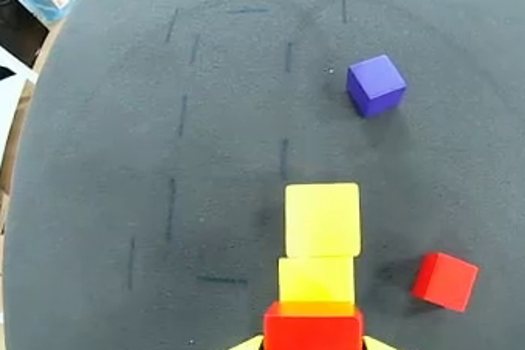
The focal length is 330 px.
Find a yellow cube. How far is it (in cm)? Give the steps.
Pixel: (319, 211)
Edges: (286, 221), (359, 219)
Apparent size = √((359 - 286)² + (221 - 219)²) = 73 px
Physical size ≈ 3.0 cm
Distance = focal length × physical size / apparent size = 330 × 3.0 / 73 = 13.6 cm
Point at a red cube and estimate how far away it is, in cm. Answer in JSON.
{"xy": [446, 279], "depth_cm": 18.8}
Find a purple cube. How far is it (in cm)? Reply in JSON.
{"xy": [375, 82], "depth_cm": 20.7}
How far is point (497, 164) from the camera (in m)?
0.227
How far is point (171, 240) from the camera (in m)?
0.226
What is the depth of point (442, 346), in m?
0.210
